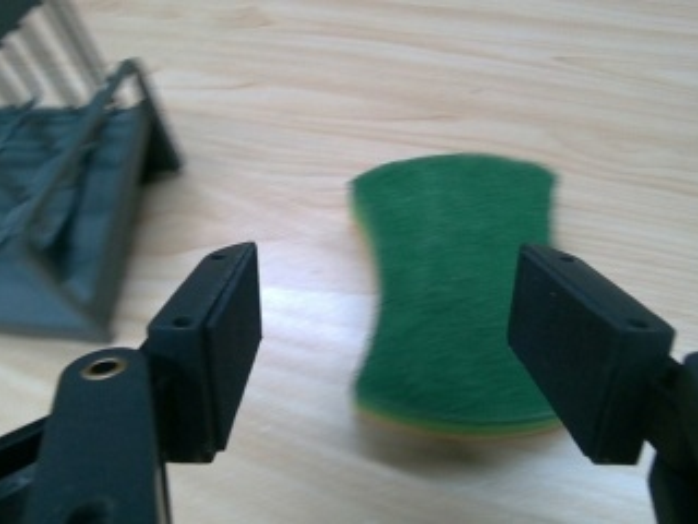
Point to a green sponge, then give the depth in centimetres. It may not be in the frame, in which case answer "NOT_FOUND".
(454, 289), 14.8 centimetres
